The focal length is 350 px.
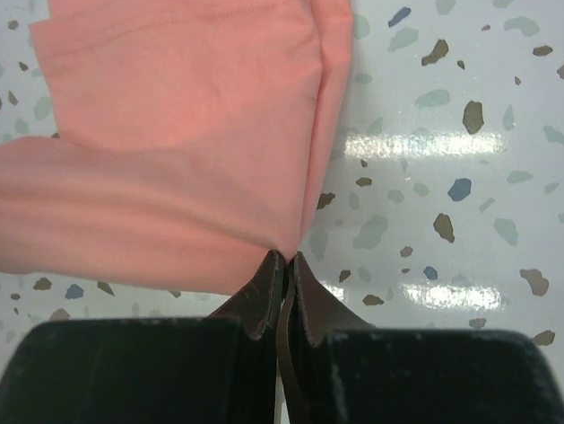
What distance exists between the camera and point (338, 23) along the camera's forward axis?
0.23 m

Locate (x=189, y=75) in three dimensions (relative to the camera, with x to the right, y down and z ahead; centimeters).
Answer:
(-6.4, -9.4, 24.5)

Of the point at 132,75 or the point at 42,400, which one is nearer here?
the point at 42,400

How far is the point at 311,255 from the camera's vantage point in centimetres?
24.4

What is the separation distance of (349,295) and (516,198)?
0.12 metres

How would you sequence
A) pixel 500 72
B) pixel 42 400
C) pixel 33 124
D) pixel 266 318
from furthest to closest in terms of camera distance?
pixel 33 124 → pixel 500 72 → pixel 266 318 → pixel 42 400

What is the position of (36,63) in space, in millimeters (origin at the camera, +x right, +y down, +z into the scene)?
(-202, -122, 294)

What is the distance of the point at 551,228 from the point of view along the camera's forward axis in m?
0.21

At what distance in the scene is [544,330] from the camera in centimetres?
21.1

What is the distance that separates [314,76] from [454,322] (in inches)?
7.09

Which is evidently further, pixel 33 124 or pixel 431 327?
pixel 33 124

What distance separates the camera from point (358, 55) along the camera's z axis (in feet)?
0.77

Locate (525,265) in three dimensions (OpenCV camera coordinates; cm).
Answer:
(15.1, 3.3, 21.3)

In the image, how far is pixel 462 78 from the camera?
21.9cm

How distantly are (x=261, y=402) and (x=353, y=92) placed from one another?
214 mm

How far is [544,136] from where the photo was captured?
0.21m

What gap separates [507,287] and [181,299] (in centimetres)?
22.6

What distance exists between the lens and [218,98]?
0.24m

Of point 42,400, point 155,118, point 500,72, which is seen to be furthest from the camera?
point 155,118

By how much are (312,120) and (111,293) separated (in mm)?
208

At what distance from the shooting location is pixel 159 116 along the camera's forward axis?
9.96 inches

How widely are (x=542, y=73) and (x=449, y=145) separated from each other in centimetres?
6.7

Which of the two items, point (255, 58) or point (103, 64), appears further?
point (103, 64)
